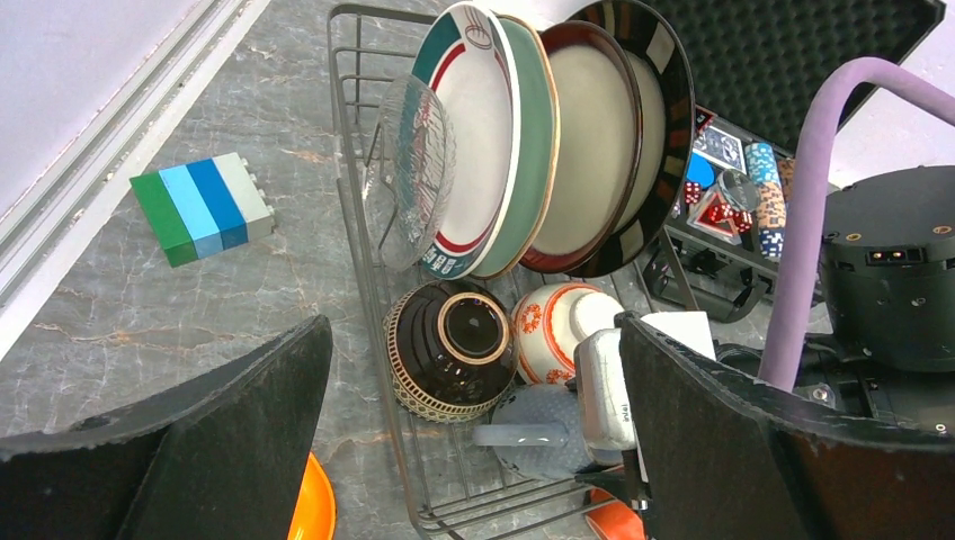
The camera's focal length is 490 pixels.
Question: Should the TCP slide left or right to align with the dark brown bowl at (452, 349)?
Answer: Left!

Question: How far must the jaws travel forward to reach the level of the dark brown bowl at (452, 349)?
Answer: 0.085 m forward.

